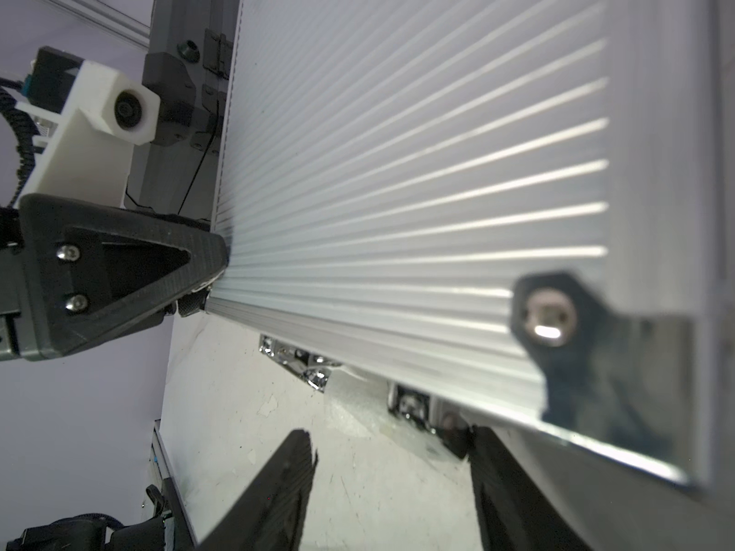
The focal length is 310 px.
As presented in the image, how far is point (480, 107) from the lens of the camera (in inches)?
2.34

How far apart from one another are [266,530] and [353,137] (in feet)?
0.306

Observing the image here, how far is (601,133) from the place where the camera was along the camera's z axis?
43 mm

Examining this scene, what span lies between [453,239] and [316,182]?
60 mm

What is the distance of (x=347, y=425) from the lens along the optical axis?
16.8 centimetres

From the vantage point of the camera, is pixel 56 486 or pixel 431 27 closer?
pixel 431 27

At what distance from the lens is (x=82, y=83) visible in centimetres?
17.9

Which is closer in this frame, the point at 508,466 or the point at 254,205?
the point at 508,466

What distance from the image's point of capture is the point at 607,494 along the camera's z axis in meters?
0.079

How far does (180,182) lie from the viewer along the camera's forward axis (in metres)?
0.337

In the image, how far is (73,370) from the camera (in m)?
0.599

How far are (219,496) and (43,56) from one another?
0.343 meters

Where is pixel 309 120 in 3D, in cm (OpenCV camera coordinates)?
(-2.0, -5.2, 11.2)

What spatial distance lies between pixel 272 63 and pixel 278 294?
0.101 m

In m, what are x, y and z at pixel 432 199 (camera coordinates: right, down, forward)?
(0.014, -0.015, 0.066)

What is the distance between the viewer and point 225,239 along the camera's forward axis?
172mm

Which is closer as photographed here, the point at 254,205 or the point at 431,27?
the point at 431,27
